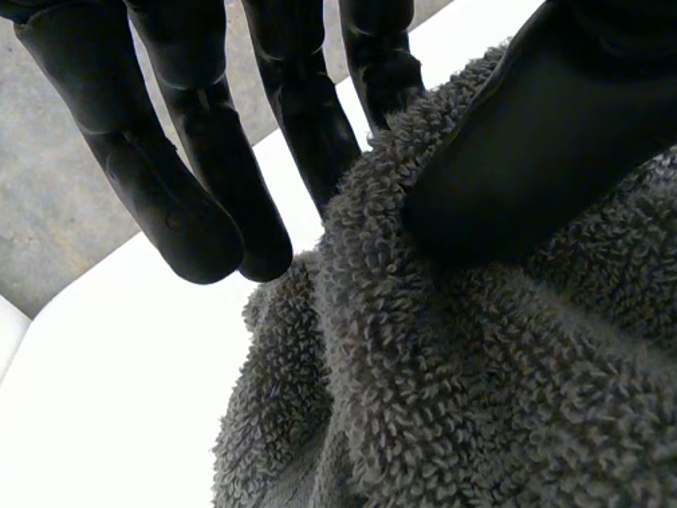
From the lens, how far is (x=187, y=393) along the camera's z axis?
31.5 centimetres

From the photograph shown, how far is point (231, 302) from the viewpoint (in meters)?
0.372

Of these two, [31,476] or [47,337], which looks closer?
[31,476]

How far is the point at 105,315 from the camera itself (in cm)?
48.9

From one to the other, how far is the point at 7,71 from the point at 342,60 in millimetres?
354

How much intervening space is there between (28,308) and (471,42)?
571 mm

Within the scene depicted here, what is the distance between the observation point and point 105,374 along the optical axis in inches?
15.49

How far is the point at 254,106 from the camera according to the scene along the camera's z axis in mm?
630

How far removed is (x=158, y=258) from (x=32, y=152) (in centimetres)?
19.6

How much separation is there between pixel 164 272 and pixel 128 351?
0.102 m

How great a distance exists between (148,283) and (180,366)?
0.171 m

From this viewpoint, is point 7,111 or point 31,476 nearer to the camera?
point 31,476

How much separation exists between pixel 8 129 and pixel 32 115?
2.9 cm

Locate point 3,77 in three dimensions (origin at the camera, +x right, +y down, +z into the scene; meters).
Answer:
(-0.339, -0.179, 0.550)

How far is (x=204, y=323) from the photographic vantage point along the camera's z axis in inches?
14.44

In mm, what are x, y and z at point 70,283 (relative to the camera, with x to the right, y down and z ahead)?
(-321, 36, 636)

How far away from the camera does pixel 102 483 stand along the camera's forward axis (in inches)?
11.55

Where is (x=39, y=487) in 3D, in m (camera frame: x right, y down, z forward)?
(-0.186, 0.146, 0.323)

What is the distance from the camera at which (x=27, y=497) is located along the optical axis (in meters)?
0.321

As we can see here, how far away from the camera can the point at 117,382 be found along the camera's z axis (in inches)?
14.69
